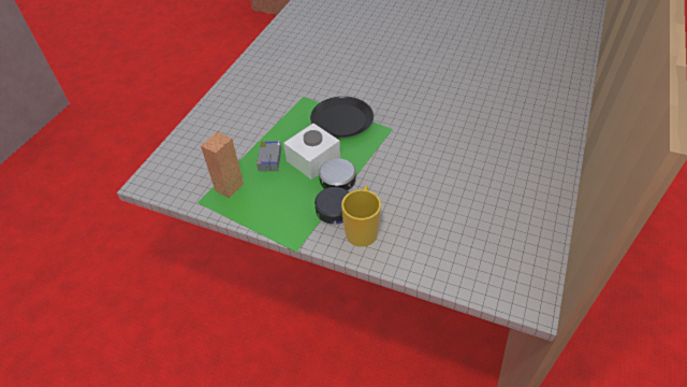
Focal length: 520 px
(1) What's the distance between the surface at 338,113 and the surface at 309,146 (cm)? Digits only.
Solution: 20
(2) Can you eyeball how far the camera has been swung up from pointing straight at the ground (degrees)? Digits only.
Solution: 41
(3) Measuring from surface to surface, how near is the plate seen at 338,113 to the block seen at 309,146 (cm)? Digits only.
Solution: 2
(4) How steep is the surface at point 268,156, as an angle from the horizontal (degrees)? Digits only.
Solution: 0
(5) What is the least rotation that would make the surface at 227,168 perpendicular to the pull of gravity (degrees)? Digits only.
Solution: 90
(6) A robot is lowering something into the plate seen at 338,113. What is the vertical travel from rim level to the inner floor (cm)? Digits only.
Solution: 1
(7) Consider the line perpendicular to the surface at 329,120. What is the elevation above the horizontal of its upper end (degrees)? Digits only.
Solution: 90
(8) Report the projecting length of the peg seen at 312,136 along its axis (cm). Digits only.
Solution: 1
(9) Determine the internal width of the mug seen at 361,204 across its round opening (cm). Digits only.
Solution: 7
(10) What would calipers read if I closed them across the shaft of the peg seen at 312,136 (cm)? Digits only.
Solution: 5
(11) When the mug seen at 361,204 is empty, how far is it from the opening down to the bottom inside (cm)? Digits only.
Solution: 10
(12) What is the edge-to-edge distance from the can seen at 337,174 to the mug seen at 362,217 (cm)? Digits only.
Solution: 6
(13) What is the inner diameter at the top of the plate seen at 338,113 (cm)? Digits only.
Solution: 16
